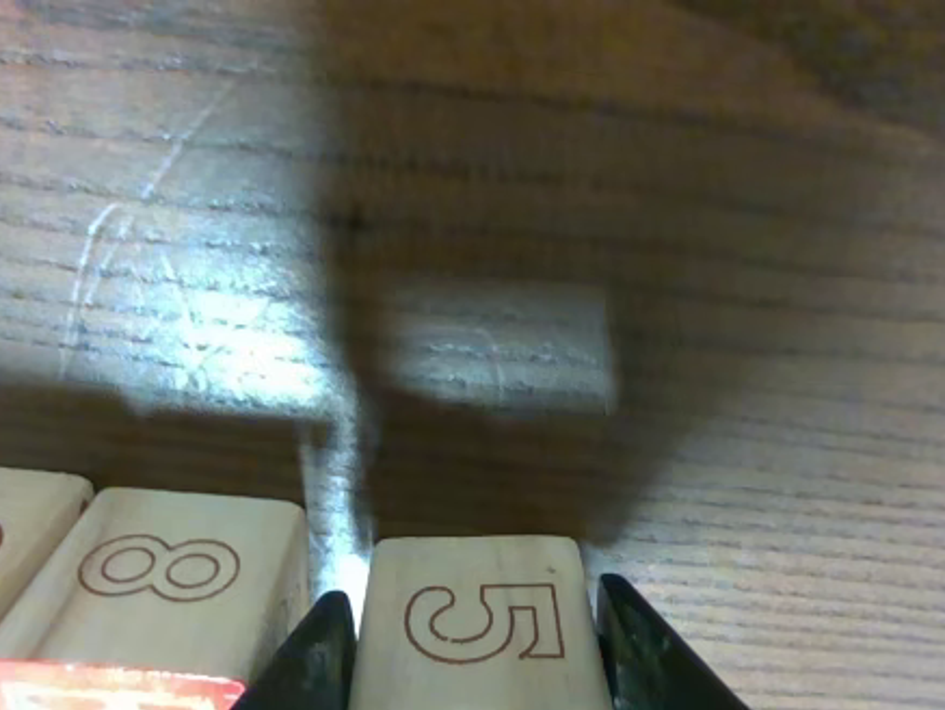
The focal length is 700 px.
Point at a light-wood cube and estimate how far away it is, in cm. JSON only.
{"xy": [481, 691], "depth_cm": 7.8}
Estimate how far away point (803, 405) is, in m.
0.092
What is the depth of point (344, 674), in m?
0.081
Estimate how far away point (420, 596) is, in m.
0.091
